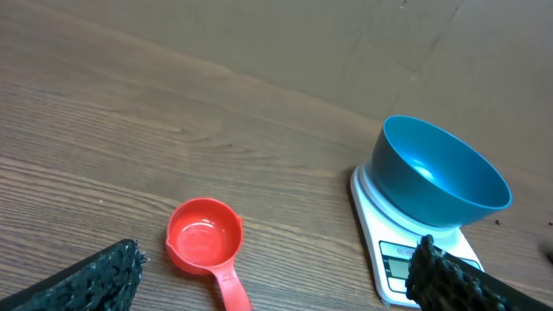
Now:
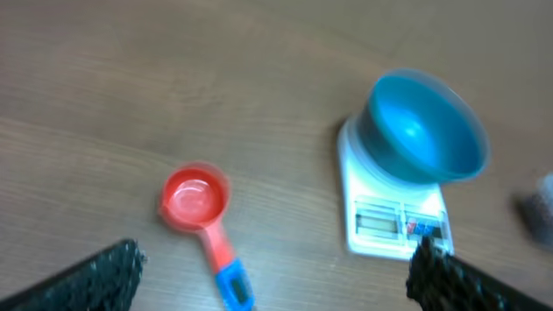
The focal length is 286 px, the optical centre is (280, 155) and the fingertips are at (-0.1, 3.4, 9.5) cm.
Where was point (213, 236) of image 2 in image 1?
[225, 281]
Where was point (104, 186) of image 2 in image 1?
[98, 226]
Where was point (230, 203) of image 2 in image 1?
[242, 248]
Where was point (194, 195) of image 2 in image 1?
[203, 235]
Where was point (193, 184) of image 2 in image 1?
[200, 222]
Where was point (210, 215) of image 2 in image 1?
[221, 257]
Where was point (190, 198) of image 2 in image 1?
[198, 238]
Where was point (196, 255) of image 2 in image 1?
[206, 302]
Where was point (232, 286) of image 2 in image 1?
out of view
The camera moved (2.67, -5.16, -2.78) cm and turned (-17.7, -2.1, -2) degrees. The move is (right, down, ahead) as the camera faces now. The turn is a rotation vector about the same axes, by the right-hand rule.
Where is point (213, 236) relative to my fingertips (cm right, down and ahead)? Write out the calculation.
Same point in image 1: (225, 281)
Lens distortion: small
Corrected for the turn = (225, 281) rotated by (17.7, 2.1, 2) degrees = (237, 183)
Shift in y = 183 − 236 = -53 px
Pixels from centre = 183 − 155 = 28 px
Depth = (focal length × move down − pixels from centre × move ahead) ÷ shift = (286 × (-5.16) − 28 × (-2.78)) ÷ (-53) = (-1475.76 − (-77.84)) ÷ (-53) = -1397.92 ÷ (-53) = 26.4 cm
Right of the camera = (x − centre x) × depth ÷ focal length = (213 − 280) × 26.4 ÷ 286 = -6.2 cm
Down from the camera = (y − centre y) × depth ÷ focal length = (236 − 155) × 26.4 ÷ 286 = 7.5 cm
From the fingertips = (right, down, depth) − fingertips = (-6.2, 7.5, 26.4) − (-0.1, 3.4, 9.5) = (-6.1, 4.1, 16.9) cm
Would closing now pinch that exact spot? no
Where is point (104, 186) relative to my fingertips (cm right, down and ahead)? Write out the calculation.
Same point in image 1: (98, 226)
Lens distortion: small
Corrected for the turn = (98, 226) rotated by (17.7, 2.1, 2) degrees = (116, 130)
Shift in y = 130 − 186 = -56 px
Pixels from centre = 130 − 155 = -25 px
Depth = (focal length × move down − pixels from centre × move ahead) ÷ shift = (286 × (-5.16) − (-25) × (-2.78)) ÷ (-56) = (-1475.76 − 69.5) ÷ (-56) = -1545.26 ÷ (-56) = 27.6 cm
Right of the camera ≈ -17.1 cm
Down from the camera ≈ 3.0 cm
From the fingertips = (right, down, depth) − fingertips = (-17.1, 3.0, 27.6) − (-0.1, 3.4, 9.5) = (-17.0, -0.4, 18.1) cm
Would closing now pinch that exact spot? no
